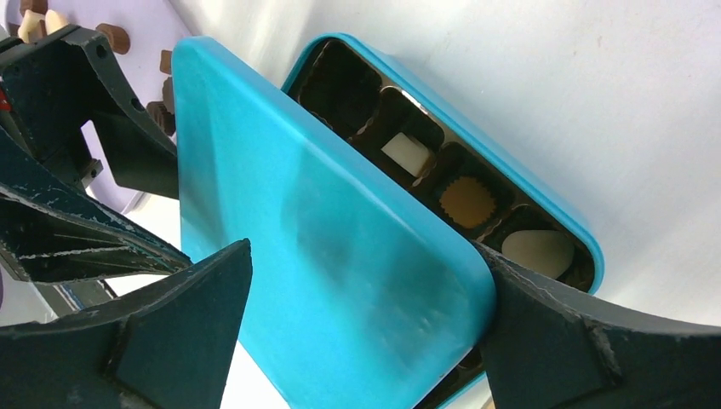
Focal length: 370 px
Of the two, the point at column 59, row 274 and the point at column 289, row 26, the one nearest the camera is the point at column 59, row 274.
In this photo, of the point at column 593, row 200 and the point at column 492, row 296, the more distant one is the point at column 593, row 200.
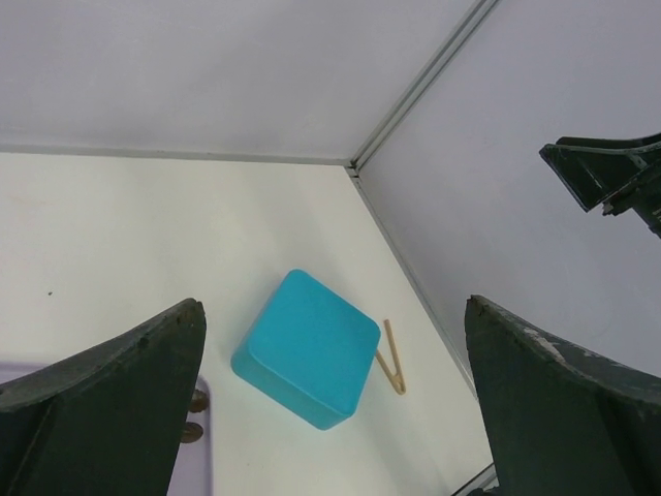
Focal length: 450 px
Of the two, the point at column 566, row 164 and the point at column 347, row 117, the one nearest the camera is the point at column 566, row 164.
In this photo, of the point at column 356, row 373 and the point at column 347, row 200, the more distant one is the point at column 347, row 200.
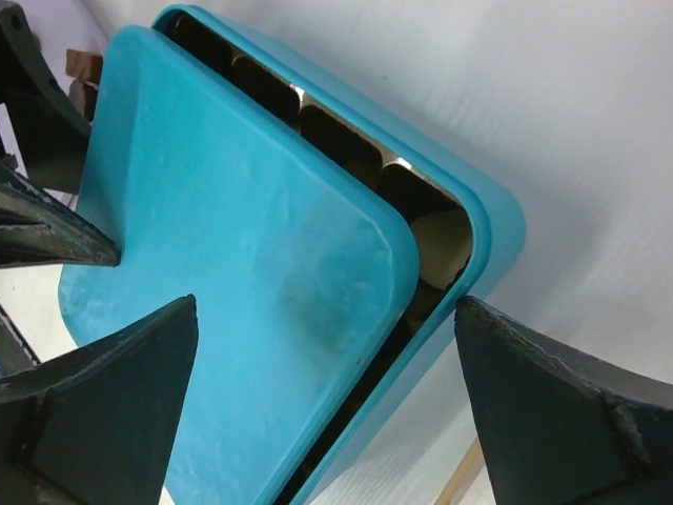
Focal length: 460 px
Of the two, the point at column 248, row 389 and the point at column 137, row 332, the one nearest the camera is the point at column 137, row 332.
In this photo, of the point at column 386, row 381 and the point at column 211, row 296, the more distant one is the point at column 211, row 296.
